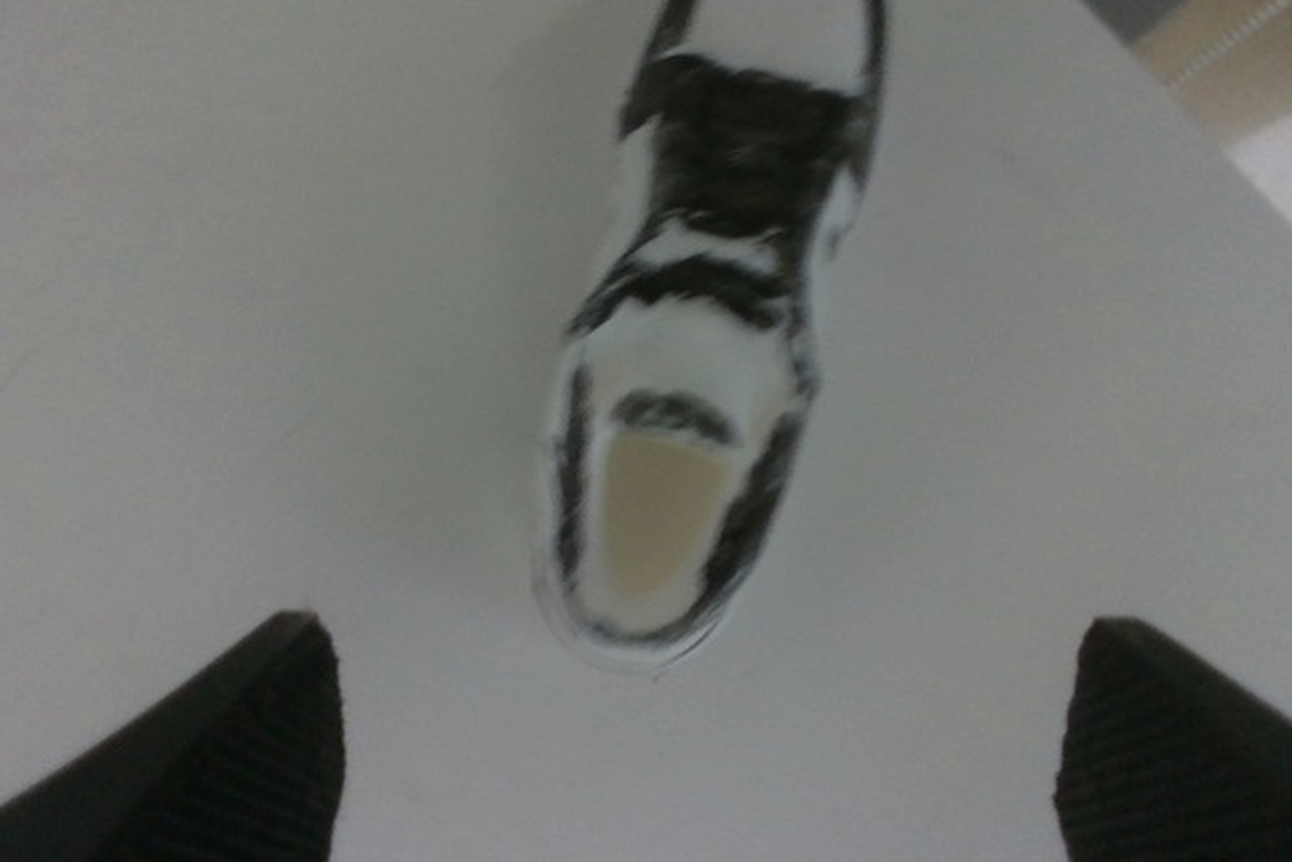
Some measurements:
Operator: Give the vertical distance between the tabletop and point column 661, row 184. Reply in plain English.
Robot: It's 5 cm up.
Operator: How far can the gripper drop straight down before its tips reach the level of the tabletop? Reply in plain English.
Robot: I'd estimate 15 cm.
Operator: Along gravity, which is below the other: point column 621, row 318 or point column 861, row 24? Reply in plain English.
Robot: It's point column 861, row 24.
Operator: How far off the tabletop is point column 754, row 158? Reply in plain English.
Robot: It's 5 cm up.
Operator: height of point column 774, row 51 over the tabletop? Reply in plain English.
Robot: It's 4 cm up.
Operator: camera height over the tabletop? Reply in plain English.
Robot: The camera is at 27 cm.
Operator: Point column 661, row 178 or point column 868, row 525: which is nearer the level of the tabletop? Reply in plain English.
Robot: Point column 868, row 525 is lower.
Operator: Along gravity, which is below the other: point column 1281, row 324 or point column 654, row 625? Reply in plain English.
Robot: Point column 1281, row 324 is lower.
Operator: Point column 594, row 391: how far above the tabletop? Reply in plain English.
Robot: It's 6 cm up.
